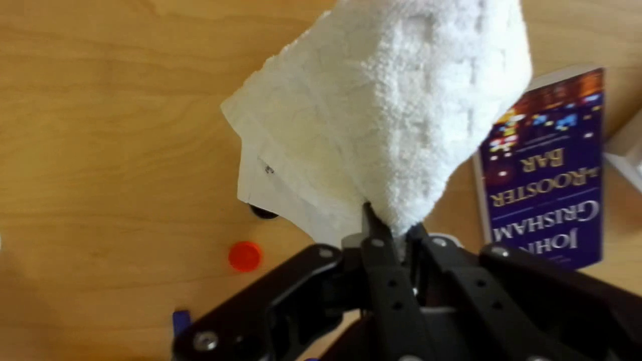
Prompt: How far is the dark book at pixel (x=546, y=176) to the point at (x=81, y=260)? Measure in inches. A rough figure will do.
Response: about 18 in

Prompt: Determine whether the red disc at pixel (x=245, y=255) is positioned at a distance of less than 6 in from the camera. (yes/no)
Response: no

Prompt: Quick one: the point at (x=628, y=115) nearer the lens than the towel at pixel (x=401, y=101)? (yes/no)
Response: no

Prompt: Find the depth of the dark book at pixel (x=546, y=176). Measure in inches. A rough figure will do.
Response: about 14 in

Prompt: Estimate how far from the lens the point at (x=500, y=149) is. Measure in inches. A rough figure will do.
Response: about 13 in

